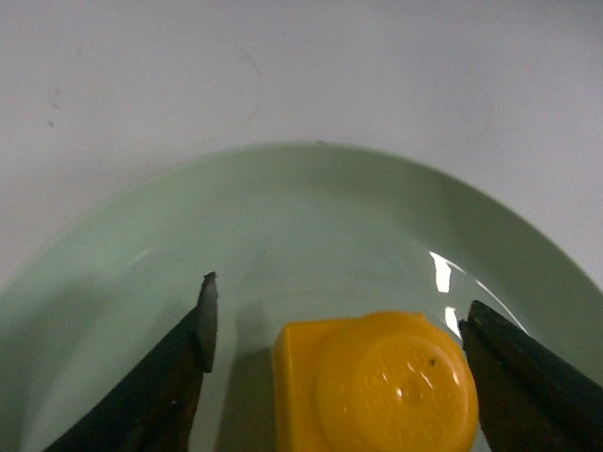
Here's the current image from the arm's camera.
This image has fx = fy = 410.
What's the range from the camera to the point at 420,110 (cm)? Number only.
17.5

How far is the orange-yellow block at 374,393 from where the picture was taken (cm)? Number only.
7.6

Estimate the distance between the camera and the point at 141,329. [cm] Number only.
11.2

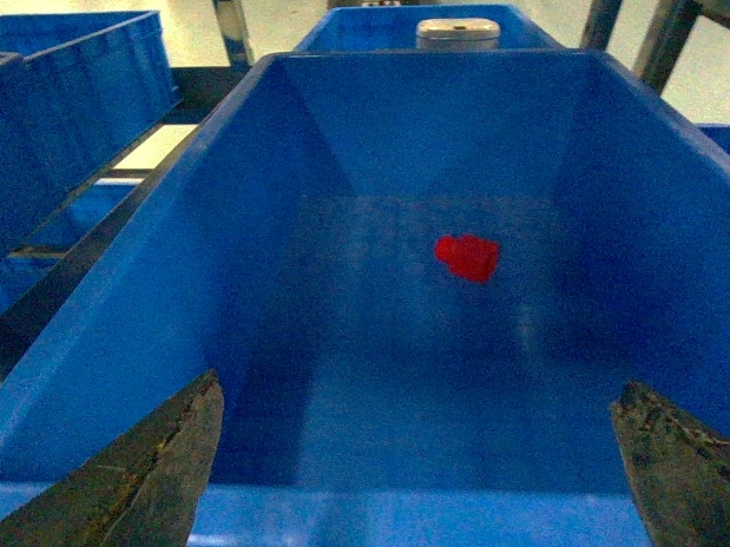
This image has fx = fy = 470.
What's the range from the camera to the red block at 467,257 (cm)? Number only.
45.4

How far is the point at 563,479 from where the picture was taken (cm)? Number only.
30.8

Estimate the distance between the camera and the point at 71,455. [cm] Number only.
18.6

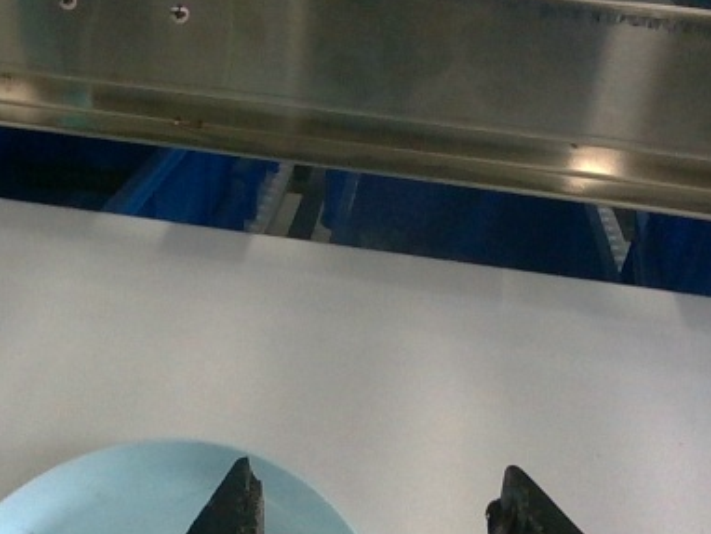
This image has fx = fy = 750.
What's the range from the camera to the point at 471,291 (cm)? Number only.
45.7

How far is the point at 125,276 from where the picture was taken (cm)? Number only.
44.0

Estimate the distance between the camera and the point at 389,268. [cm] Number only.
46.7

